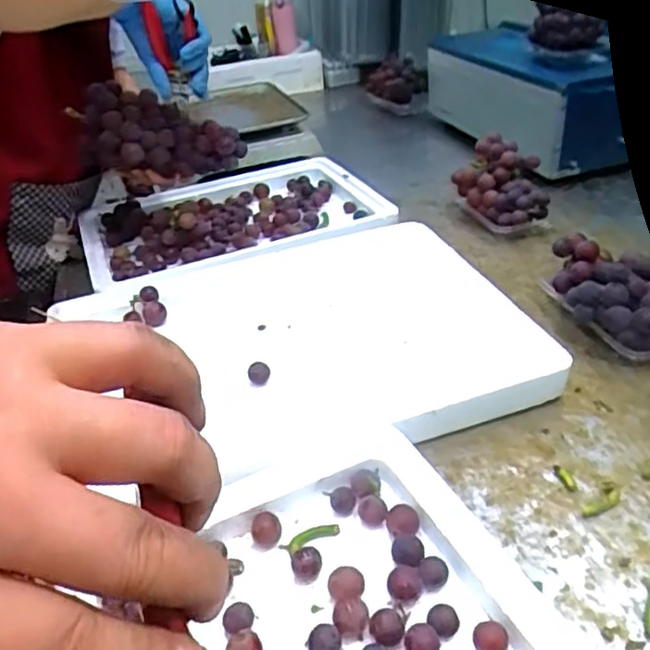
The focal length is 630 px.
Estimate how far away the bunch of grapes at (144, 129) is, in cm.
88.1
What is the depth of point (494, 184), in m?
0.895
